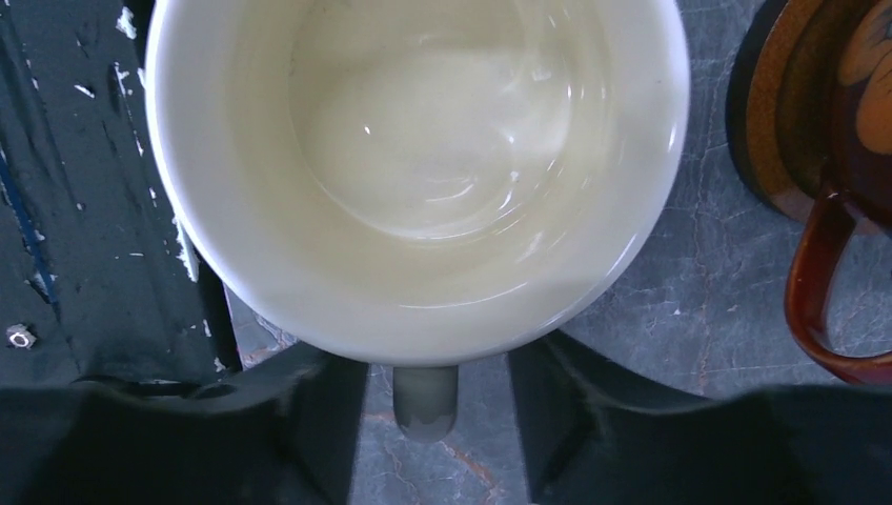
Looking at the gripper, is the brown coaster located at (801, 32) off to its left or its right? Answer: right
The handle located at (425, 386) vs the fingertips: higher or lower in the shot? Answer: lower
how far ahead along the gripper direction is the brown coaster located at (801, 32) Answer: 2.5 inches
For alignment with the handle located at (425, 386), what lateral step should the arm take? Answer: 0.1 inches to the left
